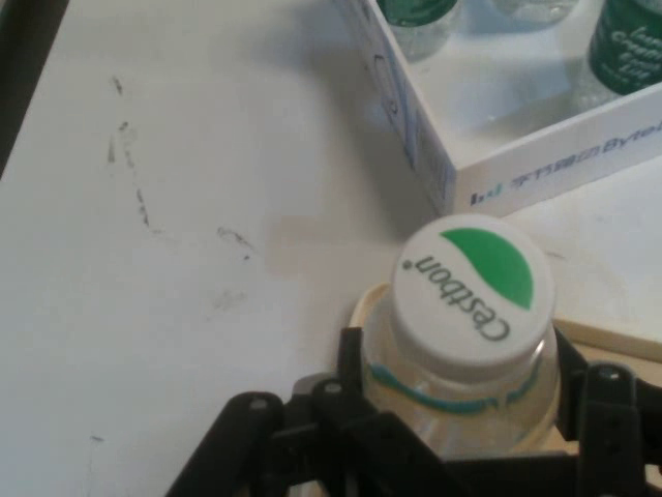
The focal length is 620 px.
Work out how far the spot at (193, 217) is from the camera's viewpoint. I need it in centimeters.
39.4 centimeters from the camera.
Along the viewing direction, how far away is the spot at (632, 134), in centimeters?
Roughly 33.4 centimeters from the viewpoint.
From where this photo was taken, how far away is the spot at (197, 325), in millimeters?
Roughly 366 millimeters.
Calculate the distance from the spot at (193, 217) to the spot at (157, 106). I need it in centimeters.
Estimated: 9.3 centimeters.
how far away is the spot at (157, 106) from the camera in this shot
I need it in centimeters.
Its depth is about 43.1 centimeters.
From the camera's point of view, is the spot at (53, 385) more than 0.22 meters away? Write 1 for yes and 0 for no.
1
